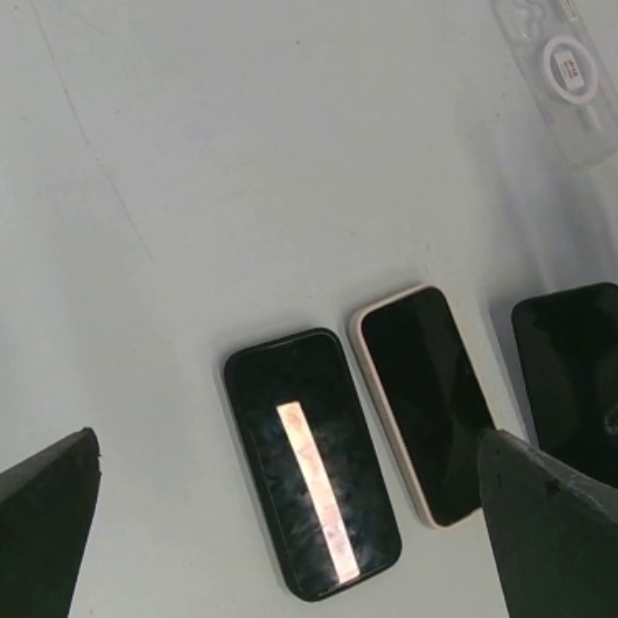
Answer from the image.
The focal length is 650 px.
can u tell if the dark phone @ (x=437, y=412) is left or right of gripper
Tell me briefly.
My answer: right.
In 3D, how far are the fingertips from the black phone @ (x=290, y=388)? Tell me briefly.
Looks like 226 millimeters.
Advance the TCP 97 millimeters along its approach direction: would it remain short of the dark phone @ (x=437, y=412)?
Yep.
